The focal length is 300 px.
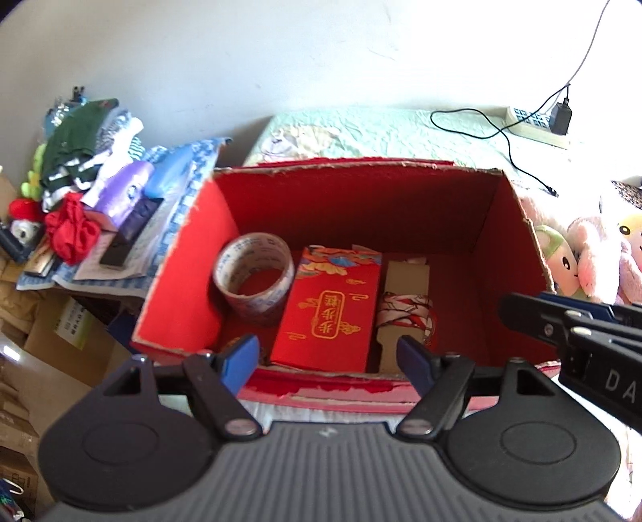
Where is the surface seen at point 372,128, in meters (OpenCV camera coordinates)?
(0.083, -0.279, 0.553)

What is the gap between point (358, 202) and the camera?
0.300 meters

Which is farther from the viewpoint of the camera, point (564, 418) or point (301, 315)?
point (301, 315)

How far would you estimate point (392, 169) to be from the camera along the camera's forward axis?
262mm

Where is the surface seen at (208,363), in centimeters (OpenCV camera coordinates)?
(-4.3, 3.3, 9.4)

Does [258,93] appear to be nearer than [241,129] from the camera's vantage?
Yes

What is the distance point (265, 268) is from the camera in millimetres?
358

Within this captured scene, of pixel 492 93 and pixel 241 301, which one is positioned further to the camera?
pixel 492 93

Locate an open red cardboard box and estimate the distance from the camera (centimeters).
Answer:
[361, 209], 30.7 centimeters

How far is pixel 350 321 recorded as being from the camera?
0.261 meters

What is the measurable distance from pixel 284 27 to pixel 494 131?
1.642 feet

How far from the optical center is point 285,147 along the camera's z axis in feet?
1.760

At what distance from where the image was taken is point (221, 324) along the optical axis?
30.9cm

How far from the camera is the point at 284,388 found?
0.533ft

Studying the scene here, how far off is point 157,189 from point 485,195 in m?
0.556

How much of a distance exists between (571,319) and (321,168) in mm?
235

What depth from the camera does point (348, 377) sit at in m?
0.151

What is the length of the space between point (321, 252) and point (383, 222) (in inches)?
2.98
